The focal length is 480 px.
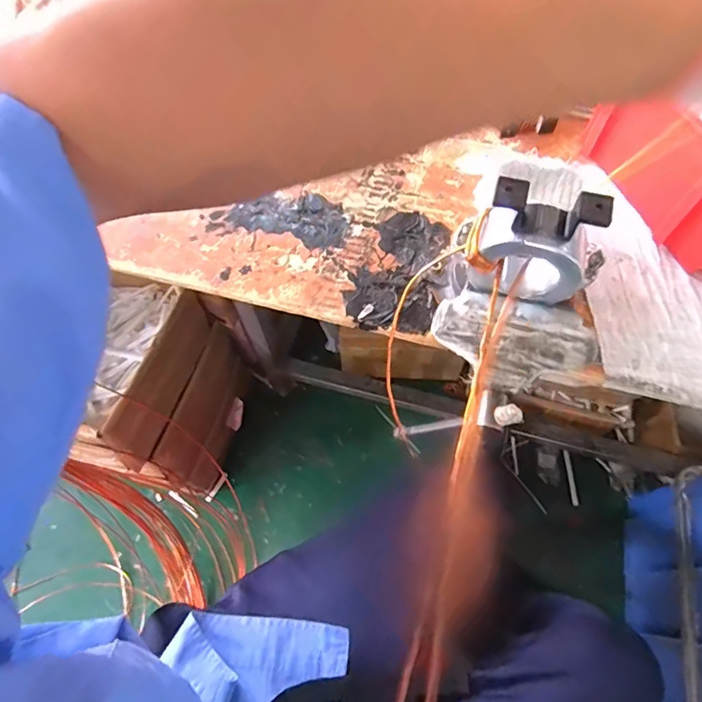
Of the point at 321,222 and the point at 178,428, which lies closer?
the point at 321,222

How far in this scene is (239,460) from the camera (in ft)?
4.320

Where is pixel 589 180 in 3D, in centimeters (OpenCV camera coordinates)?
(25.8, -18.4, 51.7)

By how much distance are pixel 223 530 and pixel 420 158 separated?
91.7 cm

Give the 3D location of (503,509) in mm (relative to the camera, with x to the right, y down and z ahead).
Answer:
(335, 347, 1053)

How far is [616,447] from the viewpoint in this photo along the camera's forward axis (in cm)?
105.6

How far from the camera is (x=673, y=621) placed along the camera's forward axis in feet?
2.837

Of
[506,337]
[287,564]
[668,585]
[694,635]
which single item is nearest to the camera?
[506,337]

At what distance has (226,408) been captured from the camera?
1097mm

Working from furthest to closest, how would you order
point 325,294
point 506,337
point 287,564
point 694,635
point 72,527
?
point 72,527 → point 694,635 → point 287,564 → point 325,294 → point 506,337

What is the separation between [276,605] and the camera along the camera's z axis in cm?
49.1

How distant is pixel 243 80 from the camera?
0.527 feet

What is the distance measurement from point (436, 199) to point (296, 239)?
16.3 cm

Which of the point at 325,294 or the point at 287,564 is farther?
the point at 287,564

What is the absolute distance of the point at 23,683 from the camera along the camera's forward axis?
17.1cm

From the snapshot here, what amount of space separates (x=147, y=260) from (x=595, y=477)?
112.0 centimetres

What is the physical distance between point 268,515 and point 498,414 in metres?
0.928

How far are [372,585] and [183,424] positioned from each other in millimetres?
541

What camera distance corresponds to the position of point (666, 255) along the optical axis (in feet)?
1.598

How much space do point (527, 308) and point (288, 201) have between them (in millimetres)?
313

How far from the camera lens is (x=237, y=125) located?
0.564 feet

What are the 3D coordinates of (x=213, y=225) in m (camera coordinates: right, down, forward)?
(-0.151, -0.138, 0.523)
